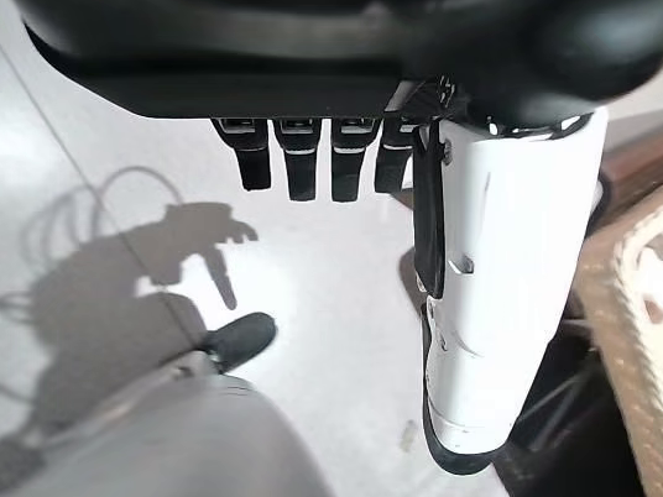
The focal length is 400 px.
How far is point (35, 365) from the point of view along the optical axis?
58.4cm

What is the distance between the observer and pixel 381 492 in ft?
2.363

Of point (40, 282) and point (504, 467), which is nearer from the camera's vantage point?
point (40, 282)

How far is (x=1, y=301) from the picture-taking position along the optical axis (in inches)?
22.17

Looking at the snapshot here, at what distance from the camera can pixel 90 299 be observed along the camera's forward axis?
58.2 cm

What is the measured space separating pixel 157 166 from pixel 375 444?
571 millimetres

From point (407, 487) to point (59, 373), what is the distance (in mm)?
593

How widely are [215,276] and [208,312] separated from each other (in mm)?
56

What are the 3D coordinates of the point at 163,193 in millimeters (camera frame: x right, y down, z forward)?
(-243, -80, 577)

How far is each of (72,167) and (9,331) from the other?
0.820 ft

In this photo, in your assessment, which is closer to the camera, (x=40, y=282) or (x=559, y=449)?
(x=40, y=282)

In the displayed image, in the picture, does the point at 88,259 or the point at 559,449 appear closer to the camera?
the point at 88,259

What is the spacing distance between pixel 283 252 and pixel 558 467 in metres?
0.697

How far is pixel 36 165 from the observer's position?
53.4cm

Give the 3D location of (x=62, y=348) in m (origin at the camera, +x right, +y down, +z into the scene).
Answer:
(-0.388, 0.143, 0.587)

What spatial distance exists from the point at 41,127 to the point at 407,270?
0.579 meters

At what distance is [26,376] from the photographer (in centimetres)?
58.4

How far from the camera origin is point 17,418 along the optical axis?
1.939ft

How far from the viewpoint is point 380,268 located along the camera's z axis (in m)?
0.676

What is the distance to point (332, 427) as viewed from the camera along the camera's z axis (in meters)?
0.685

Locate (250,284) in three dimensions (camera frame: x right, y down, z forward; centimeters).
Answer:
(-12.5, 5.5, 61.9)
